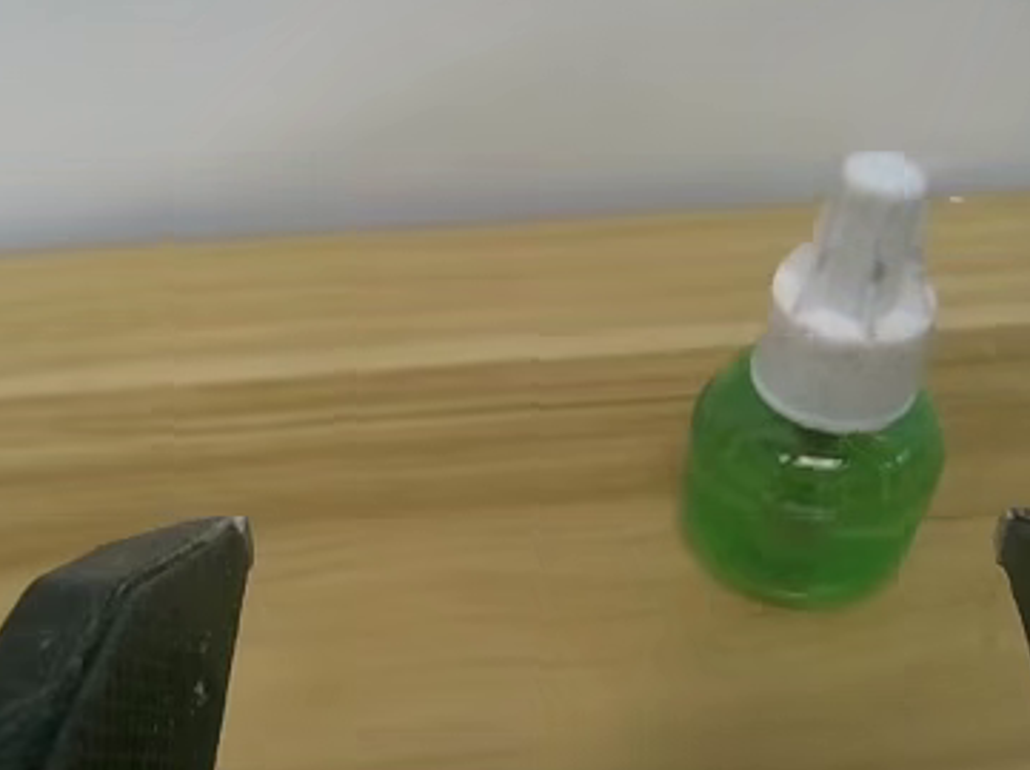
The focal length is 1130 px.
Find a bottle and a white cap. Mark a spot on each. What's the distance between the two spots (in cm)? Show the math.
Bottle: at (814, 457), depth ≈ 18.3 cm
White cap: at (840, 355), depth ≈ 17.1 cm
Gap across the image ≈ 1.6 cm
Depth gap = 18.3 - 17.1 = 1.2 cm
Straight-line distance = √(gap across the image² + depth gap²) = √(1.6² + 1.2²) = 2.0 cm
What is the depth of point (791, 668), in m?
0.182
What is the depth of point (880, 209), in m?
0.158
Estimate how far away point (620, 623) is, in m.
0.190
